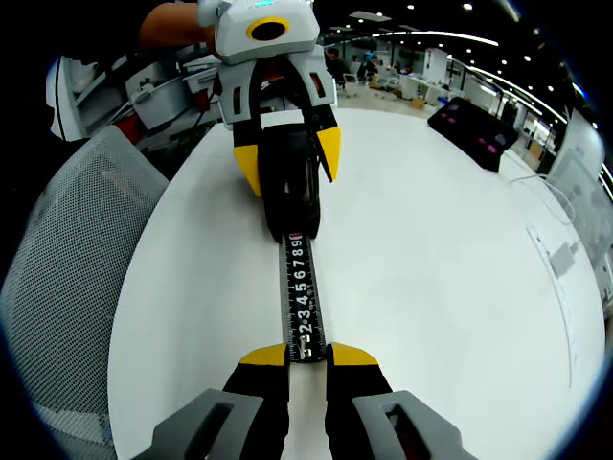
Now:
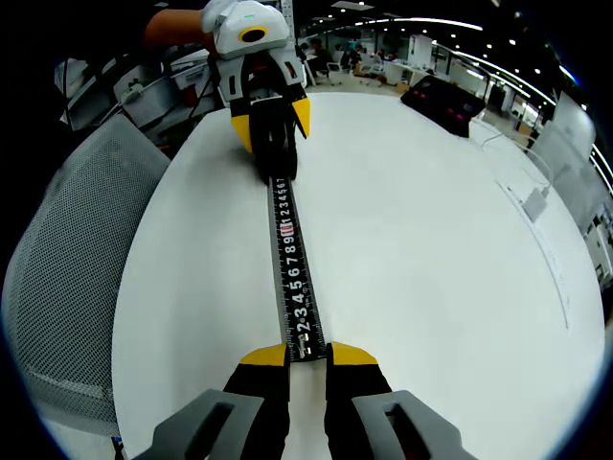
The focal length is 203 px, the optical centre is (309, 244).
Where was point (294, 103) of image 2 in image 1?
[320, 134]
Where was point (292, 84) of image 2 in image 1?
[319, 106]
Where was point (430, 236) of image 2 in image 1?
[465, 321]
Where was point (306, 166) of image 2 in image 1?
[328, 214]
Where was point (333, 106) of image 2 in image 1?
[356, 127]
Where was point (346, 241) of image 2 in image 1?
[373, 336]
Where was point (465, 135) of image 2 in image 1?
[495, 169]
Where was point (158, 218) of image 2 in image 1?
[149, 264]
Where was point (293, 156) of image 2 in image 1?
[315, 210]
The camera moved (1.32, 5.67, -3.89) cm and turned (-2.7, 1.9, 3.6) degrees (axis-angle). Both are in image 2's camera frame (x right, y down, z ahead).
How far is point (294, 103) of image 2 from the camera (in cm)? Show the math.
In image 1: (320, 134)
Lens distortion: too large to triangulate
Estimated depth ≈ 18.9 cm
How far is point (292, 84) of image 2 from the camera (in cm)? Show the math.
In image 1: (319, 106)
Lens distortion: too large to triangulate
Estimated depth ≈ 17.9 cm
